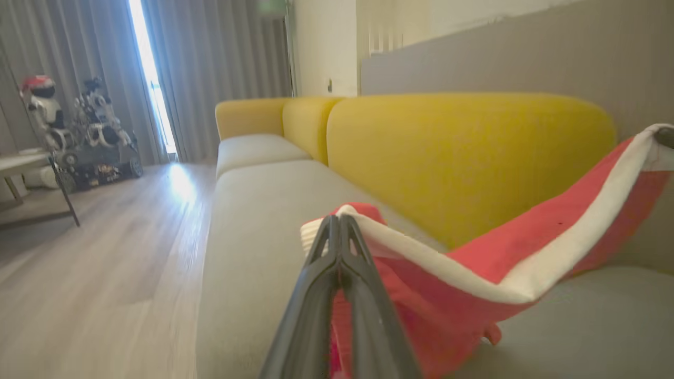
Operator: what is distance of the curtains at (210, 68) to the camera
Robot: 302.9 cm
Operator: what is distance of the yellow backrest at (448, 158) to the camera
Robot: 63.6 cm
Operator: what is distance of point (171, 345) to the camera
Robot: 79.1 cm
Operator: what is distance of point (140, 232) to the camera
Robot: 149.4 cm
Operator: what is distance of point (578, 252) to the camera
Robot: 14.8 cm
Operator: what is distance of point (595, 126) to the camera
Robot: 47.9 cm
